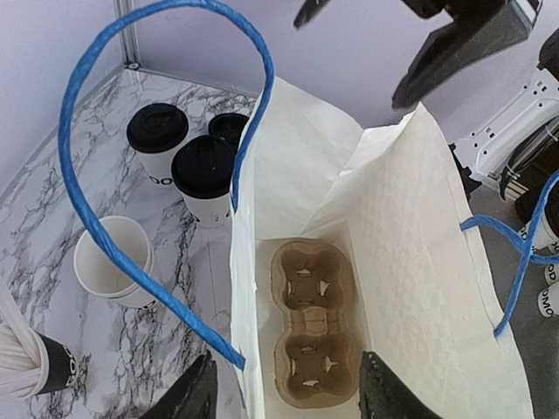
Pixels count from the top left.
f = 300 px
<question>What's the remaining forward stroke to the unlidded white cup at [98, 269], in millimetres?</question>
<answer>About 171 mm, forward only.</answer>
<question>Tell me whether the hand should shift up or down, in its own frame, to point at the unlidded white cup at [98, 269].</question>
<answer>Shift down.</answer>
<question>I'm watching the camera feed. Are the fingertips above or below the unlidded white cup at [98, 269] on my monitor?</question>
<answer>In the image, the fingertips are below the unlidded white cup at [98, 269].</answer>
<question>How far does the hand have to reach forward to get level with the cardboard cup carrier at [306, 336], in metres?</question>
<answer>It's 0.182 m.</answer>
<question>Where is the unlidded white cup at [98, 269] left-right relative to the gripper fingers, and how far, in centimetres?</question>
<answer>About 21.3 cm left.</answer>
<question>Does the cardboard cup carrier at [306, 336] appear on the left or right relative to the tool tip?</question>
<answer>Right, no doubt.</answer>
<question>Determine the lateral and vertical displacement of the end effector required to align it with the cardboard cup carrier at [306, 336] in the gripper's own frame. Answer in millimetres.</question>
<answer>You'd move 24 mm right and 185 mm down.</answer>
